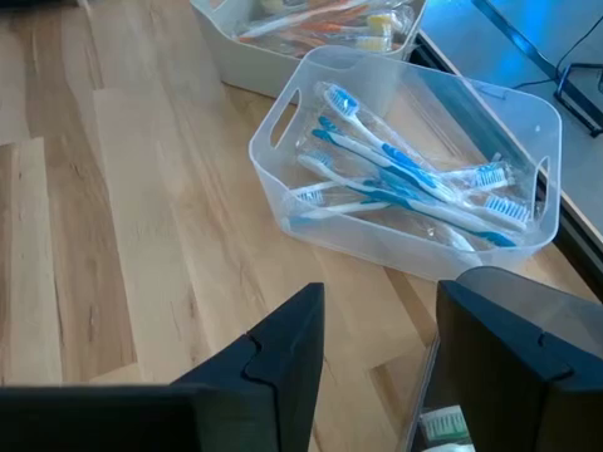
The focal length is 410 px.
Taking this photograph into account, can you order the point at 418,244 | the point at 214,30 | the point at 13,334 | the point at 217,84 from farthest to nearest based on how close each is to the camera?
the point at 217,84 > the point at 214,30 > the point at 13,334 > the point at 418,244

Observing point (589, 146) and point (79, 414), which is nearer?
point (79, 414)

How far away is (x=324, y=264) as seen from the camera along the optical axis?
306mm

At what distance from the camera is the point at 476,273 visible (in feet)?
0.687

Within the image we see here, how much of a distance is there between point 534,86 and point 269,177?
1.865 m

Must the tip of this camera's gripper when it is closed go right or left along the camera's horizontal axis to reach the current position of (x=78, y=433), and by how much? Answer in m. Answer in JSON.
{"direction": "left", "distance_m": 0.043}

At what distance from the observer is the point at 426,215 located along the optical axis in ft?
0.941

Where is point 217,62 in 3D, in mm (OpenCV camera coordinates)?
(-77, -154, 393)

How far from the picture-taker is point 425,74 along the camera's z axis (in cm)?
33.7

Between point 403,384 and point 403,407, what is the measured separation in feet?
0.045

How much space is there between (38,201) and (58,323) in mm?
110

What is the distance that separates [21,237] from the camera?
12.86 inches

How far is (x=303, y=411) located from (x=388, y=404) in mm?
198

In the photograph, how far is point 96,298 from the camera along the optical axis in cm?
29.8

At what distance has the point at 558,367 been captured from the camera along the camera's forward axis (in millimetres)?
58

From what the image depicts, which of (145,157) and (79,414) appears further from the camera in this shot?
(145,157)

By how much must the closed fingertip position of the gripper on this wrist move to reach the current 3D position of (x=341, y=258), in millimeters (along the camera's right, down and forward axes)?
(7, 6, 201)

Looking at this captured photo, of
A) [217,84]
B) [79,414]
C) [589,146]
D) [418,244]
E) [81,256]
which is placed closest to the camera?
[79,414]

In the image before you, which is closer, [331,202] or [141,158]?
[331,202]

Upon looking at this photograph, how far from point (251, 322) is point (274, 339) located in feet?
0.720

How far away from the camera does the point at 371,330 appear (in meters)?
0.278

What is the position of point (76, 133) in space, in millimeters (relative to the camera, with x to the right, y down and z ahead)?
(-198, -82, 385)

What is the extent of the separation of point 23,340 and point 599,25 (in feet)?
8.607

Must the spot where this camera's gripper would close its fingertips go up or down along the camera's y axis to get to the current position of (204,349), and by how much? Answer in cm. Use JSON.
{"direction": "down", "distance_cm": 6.3}

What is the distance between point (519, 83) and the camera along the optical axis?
5.559 ft

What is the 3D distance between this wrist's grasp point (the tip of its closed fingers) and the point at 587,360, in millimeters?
53

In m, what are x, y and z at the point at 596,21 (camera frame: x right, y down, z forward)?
(1.534, -1.068, 1.946)
